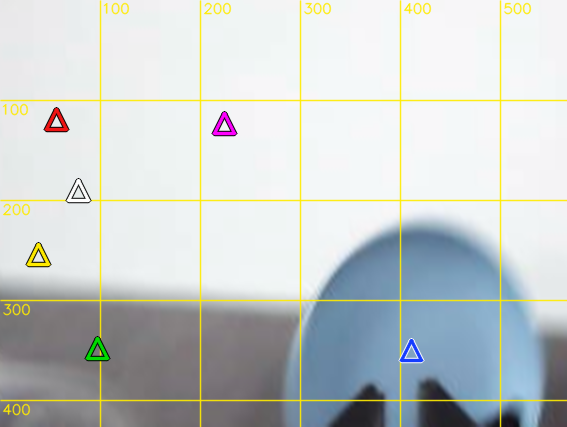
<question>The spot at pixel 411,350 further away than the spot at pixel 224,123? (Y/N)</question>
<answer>N</answer>
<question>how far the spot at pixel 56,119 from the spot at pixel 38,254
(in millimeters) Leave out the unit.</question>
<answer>168</answer>
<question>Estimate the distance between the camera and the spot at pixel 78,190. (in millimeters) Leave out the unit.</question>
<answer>983</answer>
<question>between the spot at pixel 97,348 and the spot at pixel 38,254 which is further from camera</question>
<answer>spot at pixel 38,254</answer>
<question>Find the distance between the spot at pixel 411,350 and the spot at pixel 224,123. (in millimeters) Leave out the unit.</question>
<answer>383</answer>
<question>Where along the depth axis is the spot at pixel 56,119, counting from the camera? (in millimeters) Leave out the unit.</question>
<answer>957</answer>
